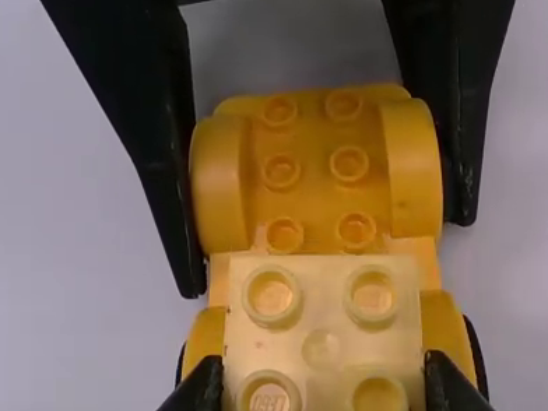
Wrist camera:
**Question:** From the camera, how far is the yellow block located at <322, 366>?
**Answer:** 88 millimeters.

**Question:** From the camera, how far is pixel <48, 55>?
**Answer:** 180 millimeters.

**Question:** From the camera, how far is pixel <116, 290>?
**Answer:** 148 millimeters.

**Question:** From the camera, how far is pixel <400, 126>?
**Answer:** 118 millimeters.

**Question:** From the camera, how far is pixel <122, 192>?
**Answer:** 158 millimeters.

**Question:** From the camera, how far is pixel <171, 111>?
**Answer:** 110 millimeters.

